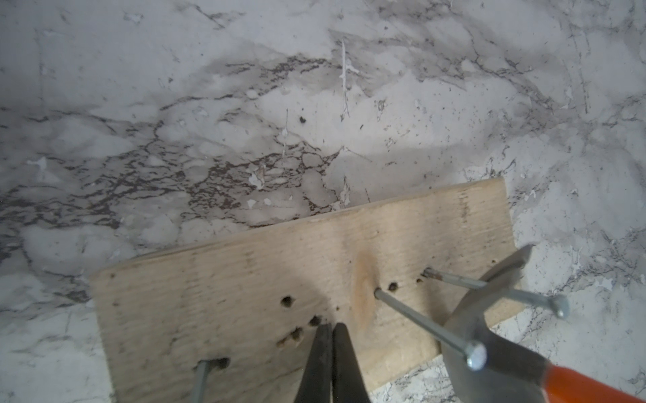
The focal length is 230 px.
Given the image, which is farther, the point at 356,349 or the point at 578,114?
the point at 578,114

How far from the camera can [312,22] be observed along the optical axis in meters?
0.139

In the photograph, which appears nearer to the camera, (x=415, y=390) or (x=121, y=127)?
(x=121, y=127)

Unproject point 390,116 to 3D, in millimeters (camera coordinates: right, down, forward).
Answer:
(44, -58, 157)

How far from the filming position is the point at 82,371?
0.103m

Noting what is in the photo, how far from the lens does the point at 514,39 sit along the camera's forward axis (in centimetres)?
19.9

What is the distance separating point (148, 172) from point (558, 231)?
1.085ft

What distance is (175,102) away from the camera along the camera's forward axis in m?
0.115

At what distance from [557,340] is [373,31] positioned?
11.97 inches

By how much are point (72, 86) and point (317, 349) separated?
0.492ft

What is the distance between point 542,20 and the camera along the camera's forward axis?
0.211 meters

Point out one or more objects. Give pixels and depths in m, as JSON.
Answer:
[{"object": "pale wooden board", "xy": [244, 278], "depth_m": 0.086}]

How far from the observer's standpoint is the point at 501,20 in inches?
7.63

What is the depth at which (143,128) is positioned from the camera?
0.363ft

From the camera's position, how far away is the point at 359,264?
0.326 ft

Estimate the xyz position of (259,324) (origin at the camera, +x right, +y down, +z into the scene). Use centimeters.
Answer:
(-2.6, 4.3, 8.7)

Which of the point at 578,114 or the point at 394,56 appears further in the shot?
the point at 578,114

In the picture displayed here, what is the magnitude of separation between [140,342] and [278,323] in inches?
1.79
